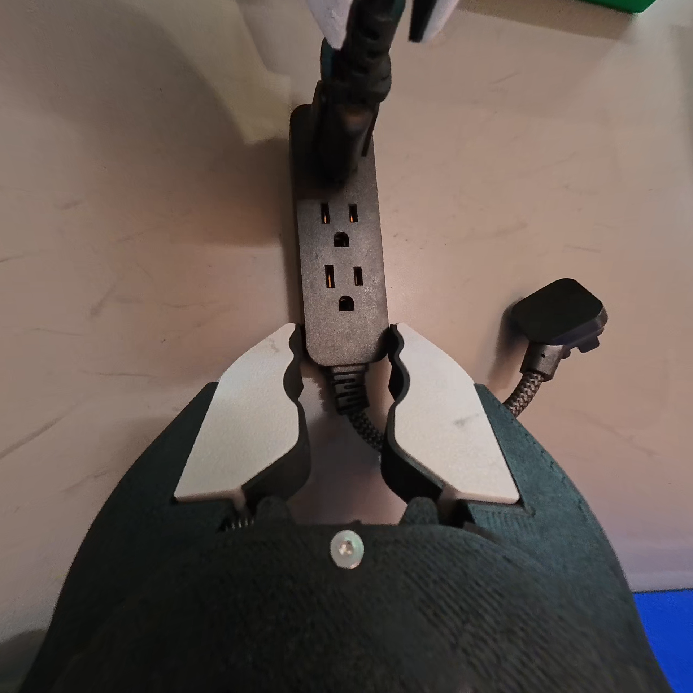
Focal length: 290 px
Of the point at <179, 10> and the plug at <337, 135>, the shallower in depth is the plug at <337, 135>.
From the viewpoint of this photo, the point at <685, 71> is 217 mm away.
In this photo, of the point at <570, 319> and the point at <606, 519>, the more distant one is the point at <606, 519>.
The distance from the point at <17, 246> to the plug at <337, 135> is 144 mm.
